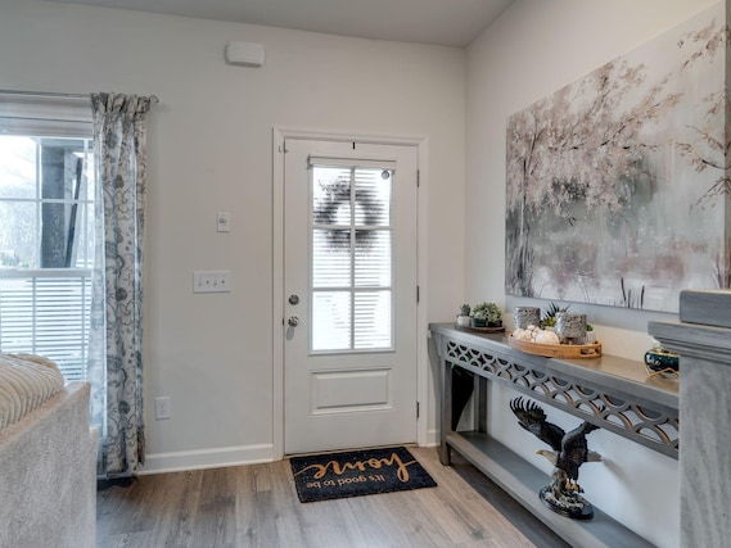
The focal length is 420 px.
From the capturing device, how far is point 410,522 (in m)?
2.03

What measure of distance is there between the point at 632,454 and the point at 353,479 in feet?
4.52

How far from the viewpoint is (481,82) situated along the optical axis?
2.78m

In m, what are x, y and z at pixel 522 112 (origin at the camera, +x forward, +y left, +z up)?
(2.35, -0.85, 0.88)

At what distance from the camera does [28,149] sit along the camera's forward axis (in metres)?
2.32

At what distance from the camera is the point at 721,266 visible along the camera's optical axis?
141cm

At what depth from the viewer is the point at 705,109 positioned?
57.2 inches

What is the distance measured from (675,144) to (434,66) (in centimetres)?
177

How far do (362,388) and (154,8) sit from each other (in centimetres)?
261

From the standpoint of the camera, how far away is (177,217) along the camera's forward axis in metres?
2.48

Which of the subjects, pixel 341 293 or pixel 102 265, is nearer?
pixel 102 265

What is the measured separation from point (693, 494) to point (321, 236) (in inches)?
93.5

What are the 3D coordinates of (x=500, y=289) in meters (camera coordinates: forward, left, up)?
(2.59, -0.81, -0.09)

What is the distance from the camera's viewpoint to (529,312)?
2.07 m

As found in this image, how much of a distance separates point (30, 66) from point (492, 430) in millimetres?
3452

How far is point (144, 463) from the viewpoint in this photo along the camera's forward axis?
242 centimetres

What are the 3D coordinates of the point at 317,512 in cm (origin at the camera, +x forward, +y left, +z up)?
(209, 24, -119)

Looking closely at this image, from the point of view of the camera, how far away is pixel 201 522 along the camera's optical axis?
6.50 ft

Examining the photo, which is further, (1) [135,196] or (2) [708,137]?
(1) [135,196]

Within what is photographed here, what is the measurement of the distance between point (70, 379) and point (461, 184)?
8.98 feet

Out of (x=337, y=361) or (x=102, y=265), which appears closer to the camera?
(x=102, y=265)
